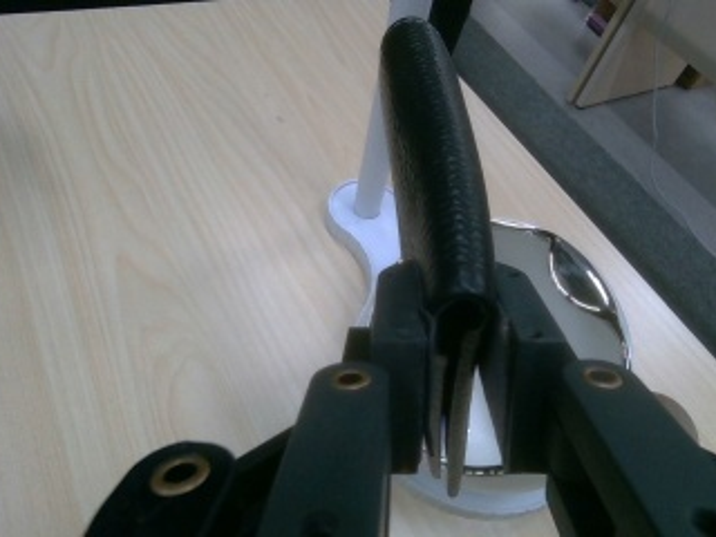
Question: What's the spatial distance between the shiny dish at (564, 287) and the wallet at (439, 177)?
Answer: 0.151 m.

Question: What is the distance between the camera and pixel (692, 327)?
Answer: 1.180 m.

Question: How far is pixel (267, 204) away from pixel (511, 184)?
Answer: 0.212 m.

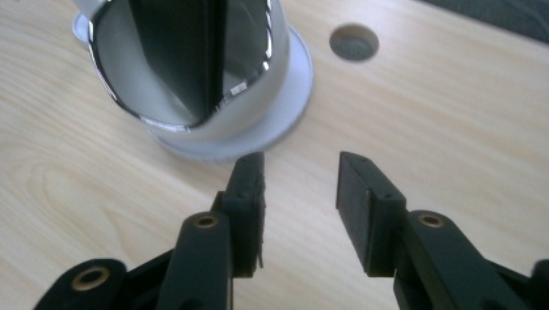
Question: What's the spatial distance between pixel (106, 141) and the shiny metal cup at (194, 69)?
Answer: 0.141 m.

Question: What is the distance between the camera and the shiny metal cup at (194, 69)?
Answer: 0.168 m.

Question: How far is pixel (485, 64) away from pixel (507, 38)?
Answer: 0.042 m.

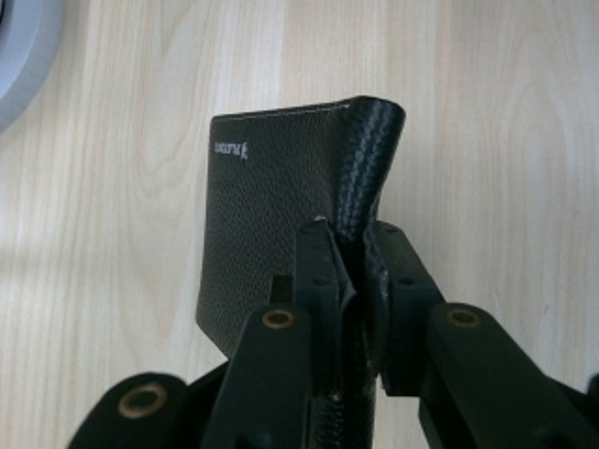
Question: What's the spatial distance between the black wallet at (291, 206) and the table at (525, 141)?
Answer: 0.134 m.

Question: What is the distance between the camera and the black wallet at (291, 206)?
Answer: 0.125 m.

Question: How far is pixel (182, 367) away from pixel (336, 337)?
Answer: 0.152 m.

